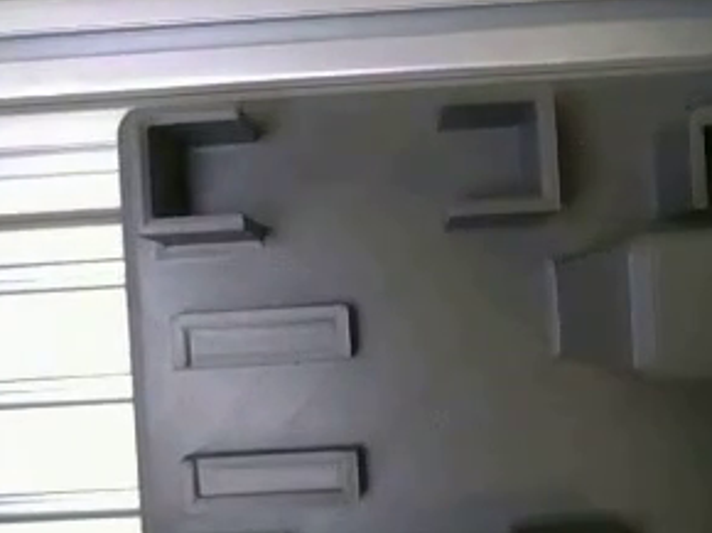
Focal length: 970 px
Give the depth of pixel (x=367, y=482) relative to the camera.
31.7 centimeters
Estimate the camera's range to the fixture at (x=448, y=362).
31.8 centimeters
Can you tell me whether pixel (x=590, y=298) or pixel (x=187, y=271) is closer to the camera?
pixel (x=590, y=298)
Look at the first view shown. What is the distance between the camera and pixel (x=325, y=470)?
31.0 centimeters
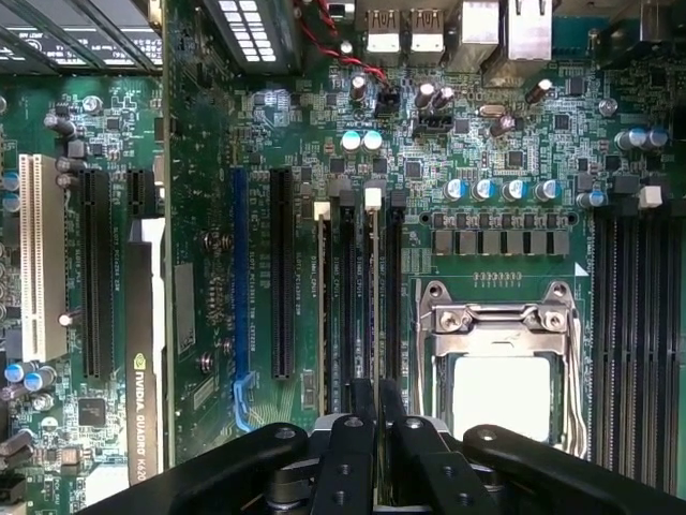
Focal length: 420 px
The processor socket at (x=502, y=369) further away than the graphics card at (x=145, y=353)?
yes
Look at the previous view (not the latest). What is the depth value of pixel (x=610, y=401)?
31.6 centimeters
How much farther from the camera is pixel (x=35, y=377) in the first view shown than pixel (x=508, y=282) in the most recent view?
14.5 centimeters
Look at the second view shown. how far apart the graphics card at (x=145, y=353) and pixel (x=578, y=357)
17.6 centimeters
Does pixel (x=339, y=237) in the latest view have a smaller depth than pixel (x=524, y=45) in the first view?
yes
